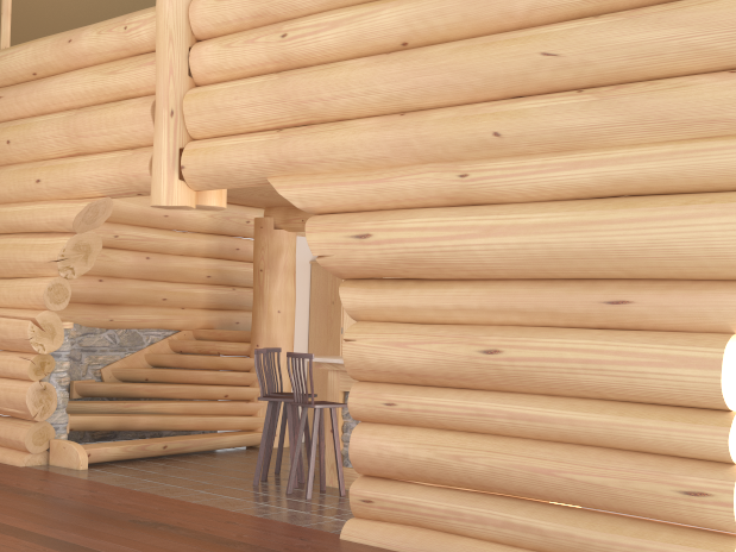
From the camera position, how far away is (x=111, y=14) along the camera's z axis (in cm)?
1413

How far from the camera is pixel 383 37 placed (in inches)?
317

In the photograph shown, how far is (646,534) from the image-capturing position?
635cm

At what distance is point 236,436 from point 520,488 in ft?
20.8

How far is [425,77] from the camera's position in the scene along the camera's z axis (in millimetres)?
7640

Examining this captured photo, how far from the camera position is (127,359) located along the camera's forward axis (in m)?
13.3

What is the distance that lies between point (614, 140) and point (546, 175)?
1.62ft

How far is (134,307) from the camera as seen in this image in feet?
43.9

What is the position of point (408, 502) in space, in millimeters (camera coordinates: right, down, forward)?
(290, 1622, 7493)

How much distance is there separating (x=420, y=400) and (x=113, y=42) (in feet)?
16.4

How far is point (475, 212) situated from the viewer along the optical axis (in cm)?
731

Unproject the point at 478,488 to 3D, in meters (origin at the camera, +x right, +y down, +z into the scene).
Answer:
(0.76, 1.46, 7.19)

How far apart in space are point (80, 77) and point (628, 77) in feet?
19.6

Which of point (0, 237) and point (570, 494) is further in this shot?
point (0, 237)

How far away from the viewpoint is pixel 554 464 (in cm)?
673

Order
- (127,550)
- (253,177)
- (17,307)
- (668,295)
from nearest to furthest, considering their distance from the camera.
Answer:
(668,295) → (127,550) → (253,177) → (17,307)

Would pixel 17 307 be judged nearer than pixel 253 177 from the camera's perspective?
No

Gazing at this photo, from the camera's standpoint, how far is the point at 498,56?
23.7 feet

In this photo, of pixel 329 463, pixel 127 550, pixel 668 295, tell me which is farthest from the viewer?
pixel 329 463

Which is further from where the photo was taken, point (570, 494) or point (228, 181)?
point (228, 181)

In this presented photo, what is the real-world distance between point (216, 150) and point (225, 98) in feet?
1.46

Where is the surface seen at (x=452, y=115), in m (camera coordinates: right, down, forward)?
(0.59, -1.12, 7.49)

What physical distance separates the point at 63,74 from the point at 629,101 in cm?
645
